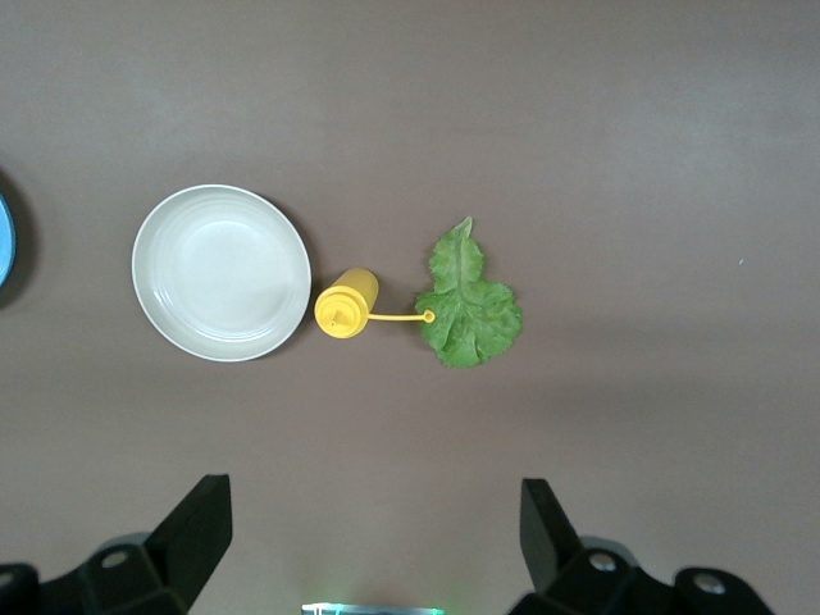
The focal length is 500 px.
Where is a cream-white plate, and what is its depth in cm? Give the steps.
Location: (221, 265)
Edges: (132, 272), (309, 272)
Size in pixels = 309 - 132 = 177 px
Real size ≈ 19.6 cm
Depth = focal length * real size / size in pixels = 500 * 19.6 / 177 = 55.4 cm
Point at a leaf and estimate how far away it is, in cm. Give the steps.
Location: (477, 326)
Edges: (433, 252), (491, 356)
Size in pixels = sqrt((491 - 433)^2 + (356 - 252)^2) = 119 px
Real size ≈ 14.1 cm
Depth = focal length * real size / size in pixels = 500 * 14.1 / 119 = 59.2 cm
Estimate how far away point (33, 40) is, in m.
0.516
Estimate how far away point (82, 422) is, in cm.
61.2
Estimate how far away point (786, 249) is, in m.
0.564
